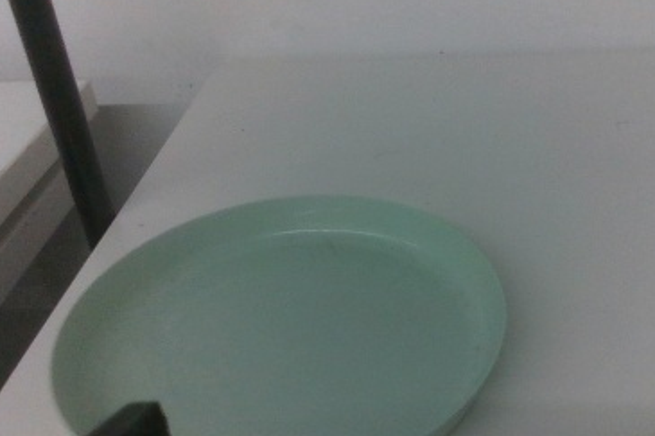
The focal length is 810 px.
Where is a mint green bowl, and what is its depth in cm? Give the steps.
Position in the image: (300, 316)
Opposite edges: (54, 352), (497, 352)
Span in the image = 497 - 54 = 443 px
True span ≈ 18.3 cm
Depth = focal length · true span / span in the image = 810 · 18.3 / 443 = 33.5 cm
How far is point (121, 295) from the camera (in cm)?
38.0
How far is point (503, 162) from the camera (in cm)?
48.6
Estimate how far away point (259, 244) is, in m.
0.416
